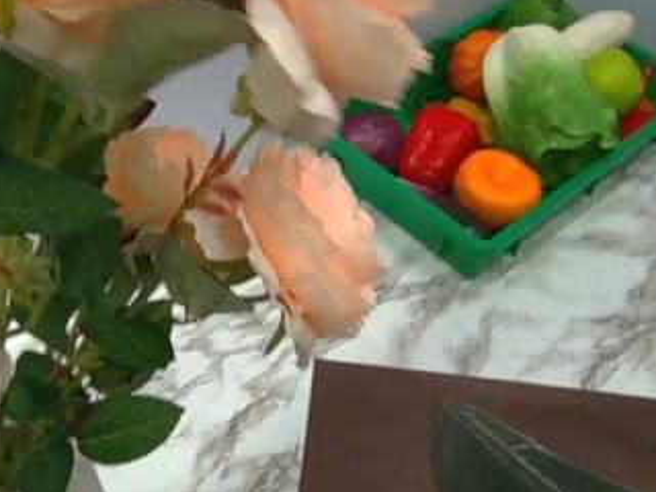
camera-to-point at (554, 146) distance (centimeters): 80.0
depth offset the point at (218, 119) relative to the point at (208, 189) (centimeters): 53.4
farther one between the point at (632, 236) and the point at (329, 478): point at (632, 236)
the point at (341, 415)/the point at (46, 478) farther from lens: point at (341, 415)
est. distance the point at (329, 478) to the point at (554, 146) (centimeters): 38.6
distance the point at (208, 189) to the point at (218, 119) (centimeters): 54.8
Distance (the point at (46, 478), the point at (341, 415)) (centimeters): 35.0
